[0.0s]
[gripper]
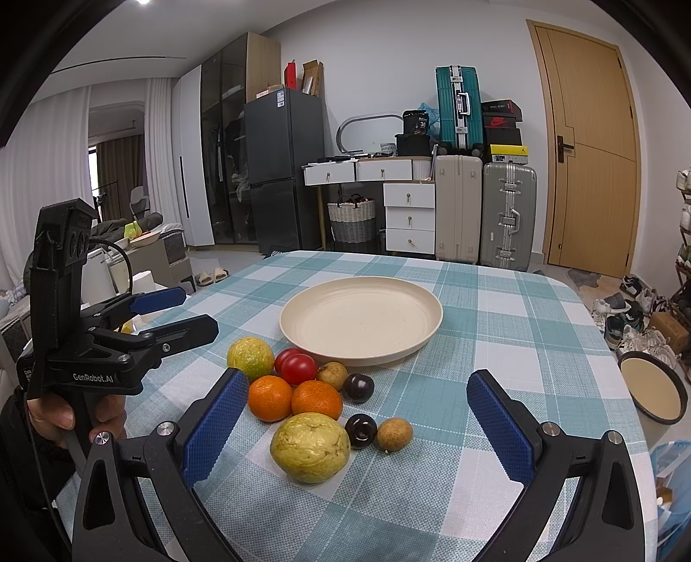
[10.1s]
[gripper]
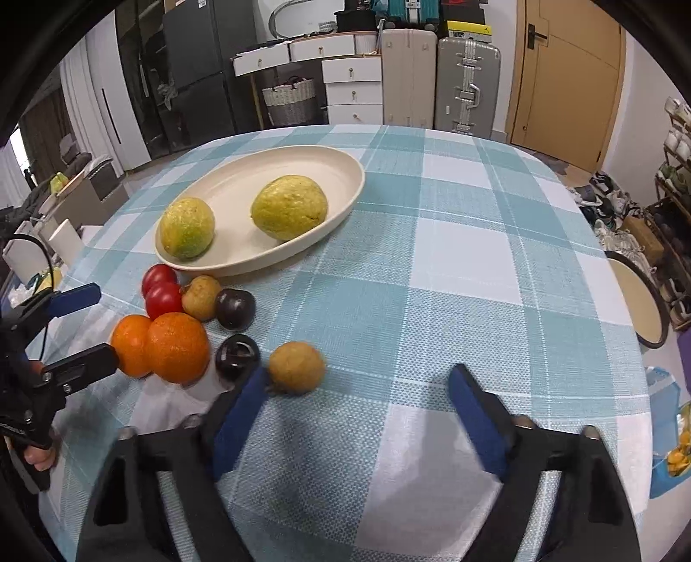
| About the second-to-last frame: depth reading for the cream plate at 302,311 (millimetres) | 368 |
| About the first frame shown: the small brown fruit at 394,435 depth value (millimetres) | 171 |
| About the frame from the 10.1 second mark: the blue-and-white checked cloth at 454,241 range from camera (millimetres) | 197 |
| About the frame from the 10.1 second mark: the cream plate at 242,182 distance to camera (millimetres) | 271 |
